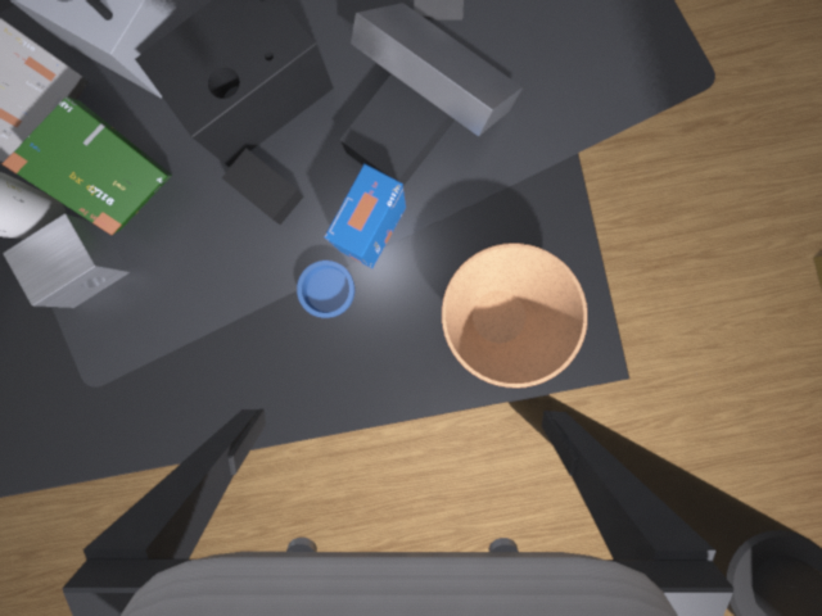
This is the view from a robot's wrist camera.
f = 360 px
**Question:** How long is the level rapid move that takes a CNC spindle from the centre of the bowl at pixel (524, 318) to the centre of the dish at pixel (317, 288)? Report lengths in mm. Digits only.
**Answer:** 159

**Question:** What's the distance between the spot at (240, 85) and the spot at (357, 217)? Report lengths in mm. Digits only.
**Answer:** 148

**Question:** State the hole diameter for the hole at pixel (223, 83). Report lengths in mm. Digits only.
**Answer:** 27

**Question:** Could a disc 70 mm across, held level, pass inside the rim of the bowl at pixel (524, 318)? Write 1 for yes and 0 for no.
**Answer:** 1

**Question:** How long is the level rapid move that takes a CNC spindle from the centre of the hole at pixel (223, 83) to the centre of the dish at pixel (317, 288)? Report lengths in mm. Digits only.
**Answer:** 181

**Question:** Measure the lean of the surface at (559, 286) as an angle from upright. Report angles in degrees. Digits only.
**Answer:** 25

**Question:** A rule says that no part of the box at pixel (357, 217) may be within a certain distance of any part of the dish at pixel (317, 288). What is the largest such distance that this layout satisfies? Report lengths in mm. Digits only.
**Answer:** 11

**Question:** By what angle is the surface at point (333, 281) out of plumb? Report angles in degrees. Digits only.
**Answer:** 90

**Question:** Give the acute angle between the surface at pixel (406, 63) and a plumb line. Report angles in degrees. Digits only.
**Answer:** 35

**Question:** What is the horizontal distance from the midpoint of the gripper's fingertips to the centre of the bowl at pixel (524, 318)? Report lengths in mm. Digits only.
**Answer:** 84

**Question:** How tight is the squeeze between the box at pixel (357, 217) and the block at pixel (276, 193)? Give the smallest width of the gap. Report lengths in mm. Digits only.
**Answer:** 58

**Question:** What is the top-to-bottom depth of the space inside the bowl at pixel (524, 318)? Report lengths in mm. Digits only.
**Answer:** 55

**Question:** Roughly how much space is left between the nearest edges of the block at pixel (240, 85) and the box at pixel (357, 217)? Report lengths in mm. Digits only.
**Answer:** 106

